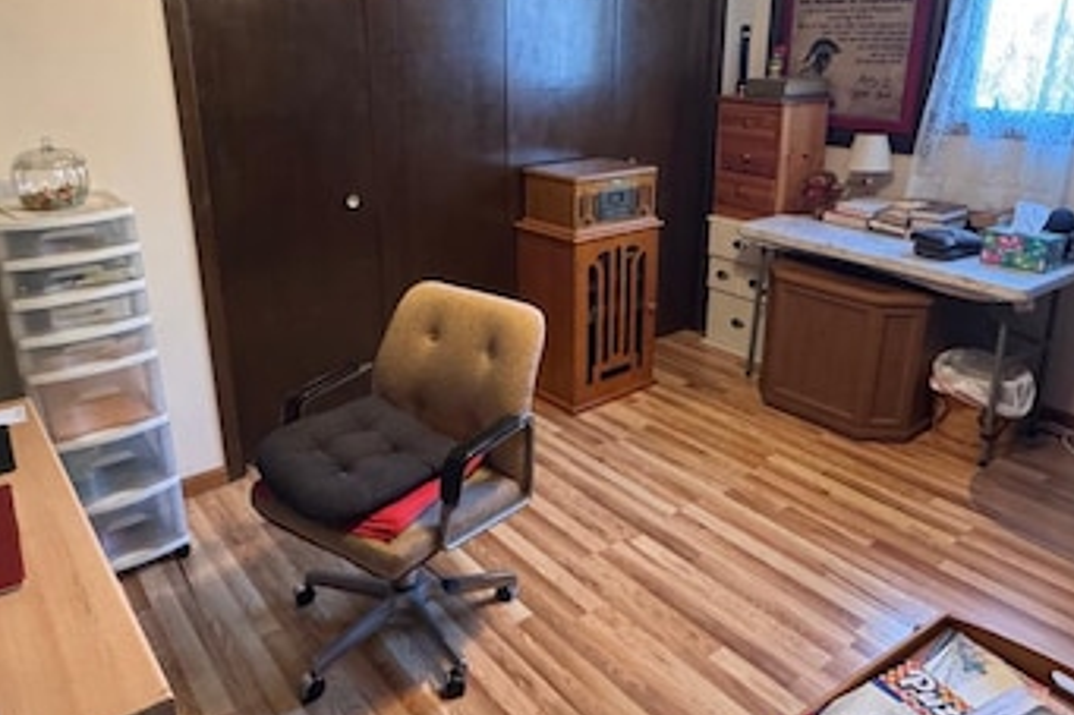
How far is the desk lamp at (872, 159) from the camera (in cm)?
338.5
